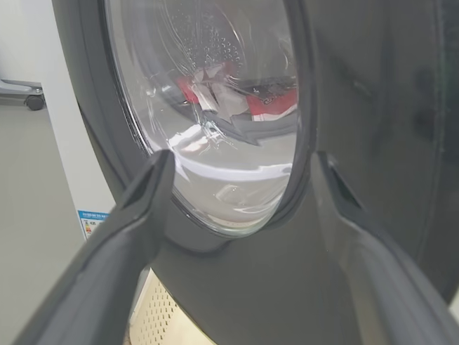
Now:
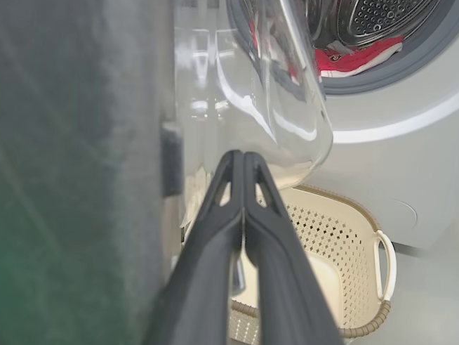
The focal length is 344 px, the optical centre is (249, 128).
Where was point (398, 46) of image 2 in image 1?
hidden
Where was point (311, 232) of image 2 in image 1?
hidden
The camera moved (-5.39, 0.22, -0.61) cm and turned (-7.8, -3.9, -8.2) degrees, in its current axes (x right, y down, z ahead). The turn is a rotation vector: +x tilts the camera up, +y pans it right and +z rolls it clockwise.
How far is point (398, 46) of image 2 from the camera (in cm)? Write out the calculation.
In image 1: hidden, so can't triangulate
Depth by eye ≈ 46.0 cm
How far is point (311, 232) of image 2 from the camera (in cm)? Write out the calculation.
In image 1: hidden, so can't triangulate
Depth by eye ≈ 59.5 cm
